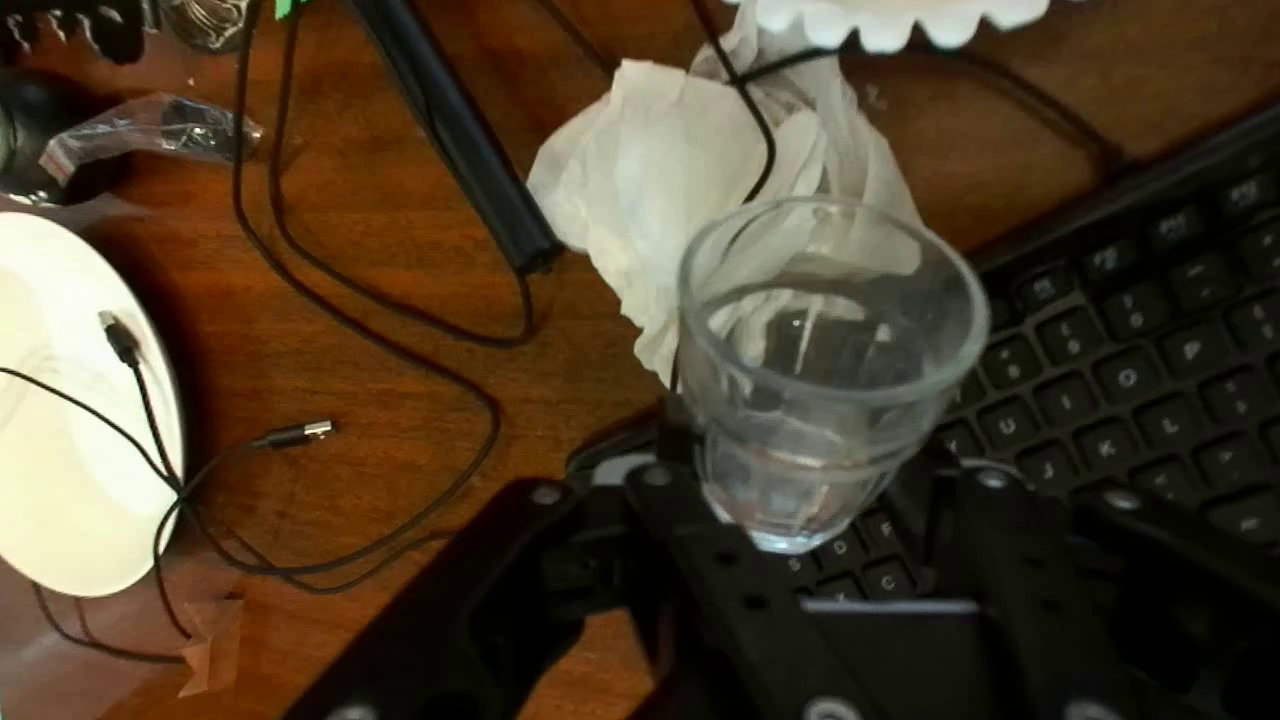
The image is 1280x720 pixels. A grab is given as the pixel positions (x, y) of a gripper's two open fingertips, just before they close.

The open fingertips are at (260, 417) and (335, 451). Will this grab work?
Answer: No

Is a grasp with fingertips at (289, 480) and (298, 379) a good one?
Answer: Yes

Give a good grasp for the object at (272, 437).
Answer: [[289, 404], [305, 463]]

